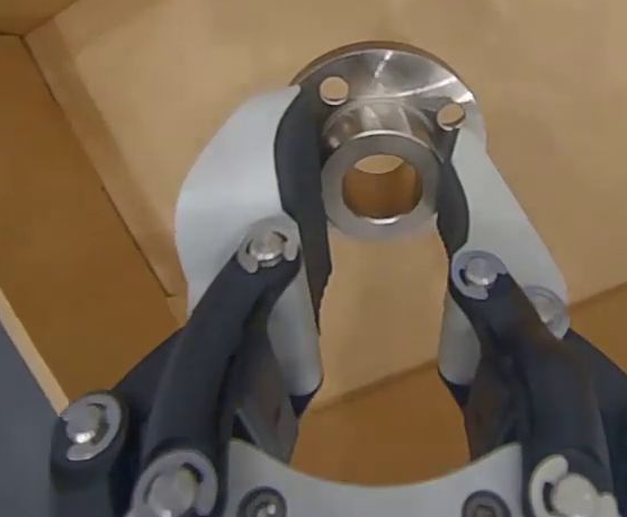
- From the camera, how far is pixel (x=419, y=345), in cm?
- roughly 23.2 cm
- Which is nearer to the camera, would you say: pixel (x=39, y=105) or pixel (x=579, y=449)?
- pixel (x=579, y=449)
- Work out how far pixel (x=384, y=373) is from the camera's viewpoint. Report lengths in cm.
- roughly 24.0 cm
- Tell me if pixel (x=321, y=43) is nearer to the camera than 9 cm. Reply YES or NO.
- NO
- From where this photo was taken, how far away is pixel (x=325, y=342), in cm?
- roughly 24.3 cm
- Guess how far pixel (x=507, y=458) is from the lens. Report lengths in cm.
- roughly 7.1 cm
